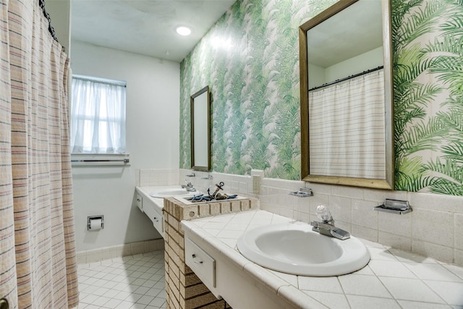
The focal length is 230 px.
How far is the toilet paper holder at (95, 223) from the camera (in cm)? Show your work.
Endpoints: (87, 223), (103, 223)
Actual span ~ 19.2 cm
Span in the image = 103 - 87 = 16 px
Depth = focal length * actual span / span in the image = 230 * 19.2 / 16 = 276.0 cm
